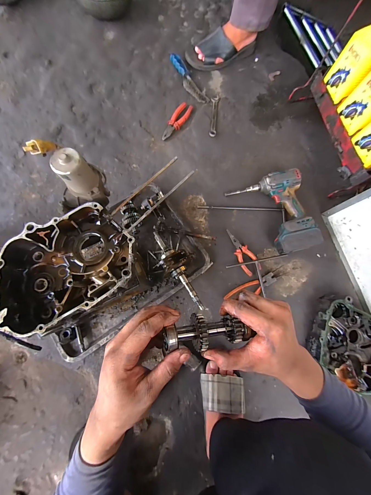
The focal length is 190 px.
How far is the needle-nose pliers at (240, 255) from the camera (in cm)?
59.5
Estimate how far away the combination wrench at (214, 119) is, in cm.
70.1
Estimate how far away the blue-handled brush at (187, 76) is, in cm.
72.8
